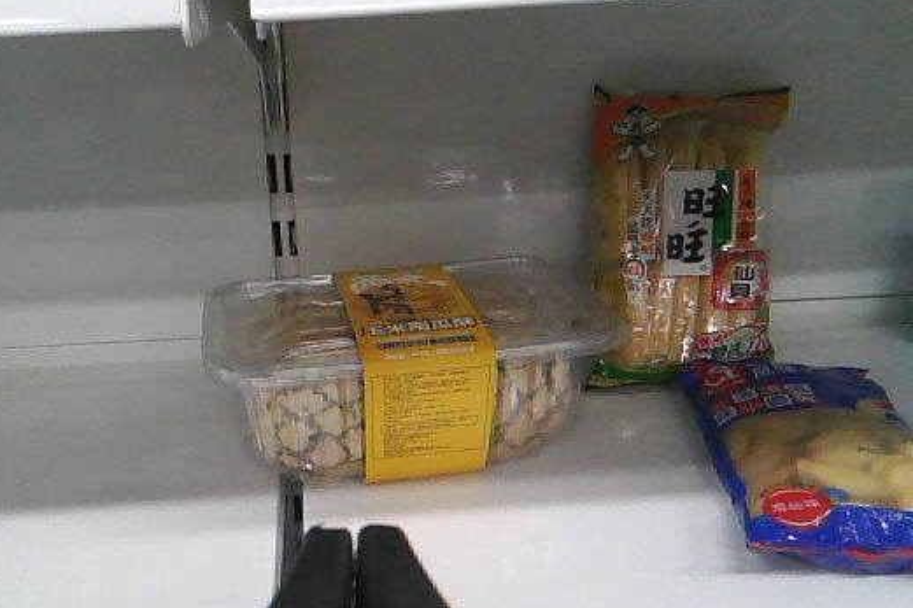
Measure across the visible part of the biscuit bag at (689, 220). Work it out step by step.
Actual size ~ 17.9 cm
Endpoints: (688, 362), (690, 97)
Size in pixels = sqrt((690 - 688)**2 + (362 - 97)**2) = 265 px
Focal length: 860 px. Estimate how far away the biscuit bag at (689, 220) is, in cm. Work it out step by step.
Depth = focal length * actual size / size in pixels = 860 * 17.9 / 265 = 58.1 cm
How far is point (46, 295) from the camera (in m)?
0.68
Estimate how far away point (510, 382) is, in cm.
48.3
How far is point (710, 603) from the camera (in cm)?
41.2
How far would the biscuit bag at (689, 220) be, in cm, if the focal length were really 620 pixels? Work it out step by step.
Depth = focal length * actual size / size in pixels = 620 * 17.9 / 265 = 41.9 cm
